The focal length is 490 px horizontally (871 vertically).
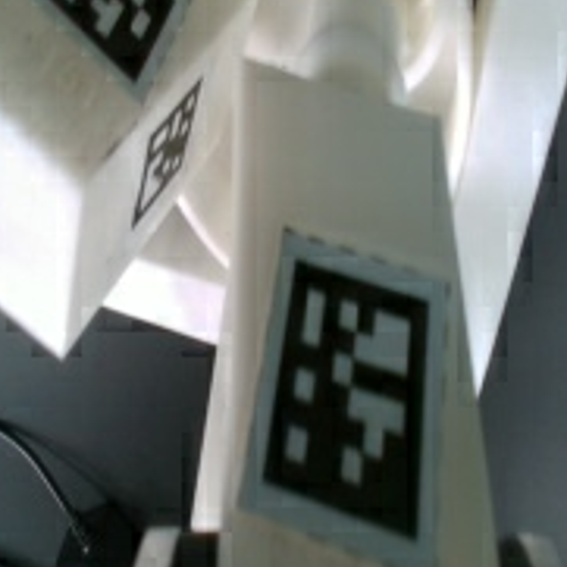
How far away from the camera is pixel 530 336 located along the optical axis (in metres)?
0.198

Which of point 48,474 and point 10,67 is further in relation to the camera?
point 48,474

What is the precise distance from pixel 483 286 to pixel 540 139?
0.035 metres

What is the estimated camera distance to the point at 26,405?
31.6cm

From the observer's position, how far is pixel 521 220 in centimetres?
14.4

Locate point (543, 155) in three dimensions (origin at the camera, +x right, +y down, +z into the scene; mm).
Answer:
(72, -20, 134)

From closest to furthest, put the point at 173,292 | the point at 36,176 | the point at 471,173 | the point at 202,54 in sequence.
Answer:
the point at 36,176 < the point at 202,54 < the point at 471,173 < the point at 173,292

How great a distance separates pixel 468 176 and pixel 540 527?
5.98 inches

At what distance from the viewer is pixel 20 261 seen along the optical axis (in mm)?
104

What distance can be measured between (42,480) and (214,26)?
297mm

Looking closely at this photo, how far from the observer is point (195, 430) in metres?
0.284

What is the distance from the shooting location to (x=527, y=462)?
0.745ft

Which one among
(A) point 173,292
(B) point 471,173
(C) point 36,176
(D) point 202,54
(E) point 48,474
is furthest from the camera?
(E) point 48,474

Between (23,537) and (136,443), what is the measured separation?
160 millimetres

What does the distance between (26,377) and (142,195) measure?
22.3cm

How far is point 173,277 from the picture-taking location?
0.621ft

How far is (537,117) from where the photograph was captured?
13.0cm

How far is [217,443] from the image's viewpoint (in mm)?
134

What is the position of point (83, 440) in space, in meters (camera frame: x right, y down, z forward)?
(-0.125, 0.055, 0.317)

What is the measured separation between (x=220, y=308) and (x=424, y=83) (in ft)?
0.294

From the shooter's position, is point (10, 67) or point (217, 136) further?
point (217, 136)

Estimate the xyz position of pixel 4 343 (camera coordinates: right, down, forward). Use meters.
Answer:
(-0.159, 0.019, 0.293)

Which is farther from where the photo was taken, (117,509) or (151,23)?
(117,509)
